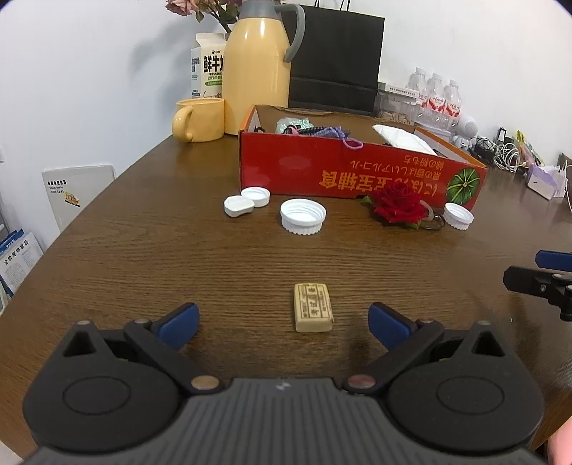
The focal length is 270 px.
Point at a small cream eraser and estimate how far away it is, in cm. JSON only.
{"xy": [312, 307], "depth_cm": 15.8}
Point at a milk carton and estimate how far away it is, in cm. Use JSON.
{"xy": [207, 57], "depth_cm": 46.8}
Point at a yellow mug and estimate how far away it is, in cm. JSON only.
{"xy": [199, 118], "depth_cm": 43.7}
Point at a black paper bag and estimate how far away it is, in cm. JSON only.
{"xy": [336, 60], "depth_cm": 53.3}
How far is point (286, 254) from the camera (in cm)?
21.6
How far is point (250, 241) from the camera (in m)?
0.226
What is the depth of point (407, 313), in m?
0.171
